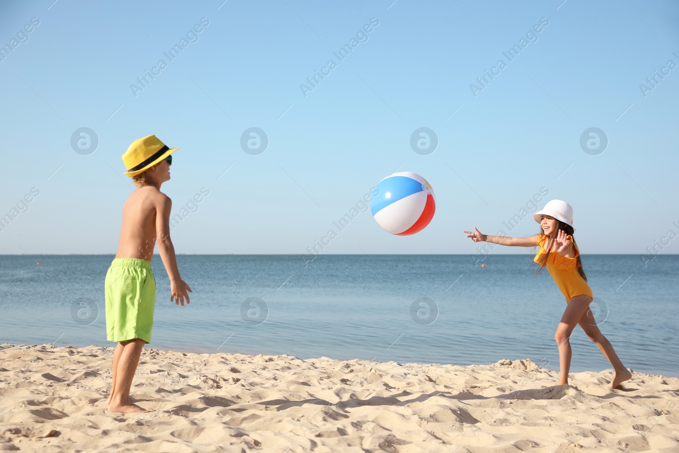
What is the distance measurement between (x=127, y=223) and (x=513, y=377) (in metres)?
4.32

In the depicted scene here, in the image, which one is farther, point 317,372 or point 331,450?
point 317,372

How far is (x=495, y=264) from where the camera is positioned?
5494 cm

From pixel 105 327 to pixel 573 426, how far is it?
28.8 feet

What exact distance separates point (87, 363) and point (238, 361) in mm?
1730

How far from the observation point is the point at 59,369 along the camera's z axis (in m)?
4.77

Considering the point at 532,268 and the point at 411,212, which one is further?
the point at 532,268

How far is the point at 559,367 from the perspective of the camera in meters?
6.70

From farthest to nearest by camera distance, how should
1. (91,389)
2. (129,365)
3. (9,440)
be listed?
(91,389)
(129,365)
(9,440)

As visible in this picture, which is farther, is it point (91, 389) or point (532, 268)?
point (532, 268)

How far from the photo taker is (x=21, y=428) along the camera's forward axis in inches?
116

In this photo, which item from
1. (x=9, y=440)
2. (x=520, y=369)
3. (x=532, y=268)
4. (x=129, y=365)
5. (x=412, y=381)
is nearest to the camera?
(x=9, y=440)

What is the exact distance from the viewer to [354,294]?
18.1 meters

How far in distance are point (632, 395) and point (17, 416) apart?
5.30 m

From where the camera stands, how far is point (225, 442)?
2865 mm

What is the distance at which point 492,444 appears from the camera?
3.01 metres

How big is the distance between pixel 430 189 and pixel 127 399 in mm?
3635

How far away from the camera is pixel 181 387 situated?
4.21 m

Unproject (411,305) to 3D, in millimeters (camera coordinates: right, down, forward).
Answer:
(2177, 2402, 13969)

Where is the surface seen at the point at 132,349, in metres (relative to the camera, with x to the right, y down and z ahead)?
(-1.48, 0.88, 3.30)

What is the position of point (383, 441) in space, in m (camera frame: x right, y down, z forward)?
(0.29, 1.39, 2.98)

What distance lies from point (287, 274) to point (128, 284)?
3178 centimetres

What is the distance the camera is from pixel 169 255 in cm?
332
